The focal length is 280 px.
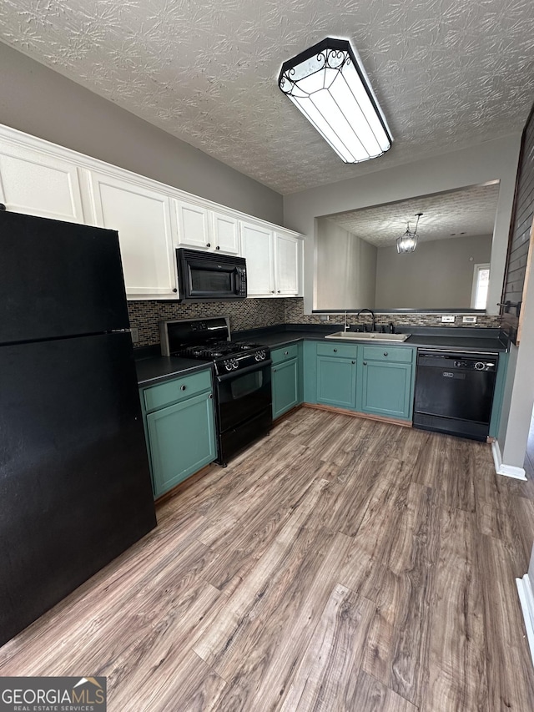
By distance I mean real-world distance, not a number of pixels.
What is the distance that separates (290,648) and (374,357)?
239 cm

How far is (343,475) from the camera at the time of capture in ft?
7.22

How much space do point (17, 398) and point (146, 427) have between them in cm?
73

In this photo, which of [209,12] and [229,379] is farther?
[229,379]

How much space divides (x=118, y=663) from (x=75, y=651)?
7.7 inches

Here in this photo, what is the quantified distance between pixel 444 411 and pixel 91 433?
2.86 metres

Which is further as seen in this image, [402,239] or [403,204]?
[402,239]

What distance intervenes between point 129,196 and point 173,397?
134 centimetres

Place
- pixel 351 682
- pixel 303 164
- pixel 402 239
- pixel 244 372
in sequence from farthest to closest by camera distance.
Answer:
1. pixel 402 239
2. pixel 303 164
3. pixel 244 372
4. pixel 351 682

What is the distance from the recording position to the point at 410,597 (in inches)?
51.2

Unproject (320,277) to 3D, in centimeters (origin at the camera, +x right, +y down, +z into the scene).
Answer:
(88, -128, 461)

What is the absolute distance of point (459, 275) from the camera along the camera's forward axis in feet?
21.5

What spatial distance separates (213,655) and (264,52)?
9.49 feet

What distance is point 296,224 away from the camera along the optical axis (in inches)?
147

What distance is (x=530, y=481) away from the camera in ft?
6.78

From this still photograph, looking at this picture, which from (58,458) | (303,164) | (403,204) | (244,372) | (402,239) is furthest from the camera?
(402,239)

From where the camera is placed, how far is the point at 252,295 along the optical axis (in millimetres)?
2941

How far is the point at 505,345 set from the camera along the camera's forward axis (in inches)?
96.7

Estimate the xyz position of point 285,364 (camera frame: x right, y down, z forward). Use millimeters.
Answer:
(206, 92, 3105)

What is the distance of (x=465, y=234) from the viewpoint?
612 centimetres

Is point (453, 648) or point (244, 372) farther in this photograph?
point (244, 372)

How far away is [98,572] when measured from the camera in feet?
4.78

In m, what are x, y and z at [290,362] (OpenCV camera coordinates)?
(0.27, 0.08, 3.20)
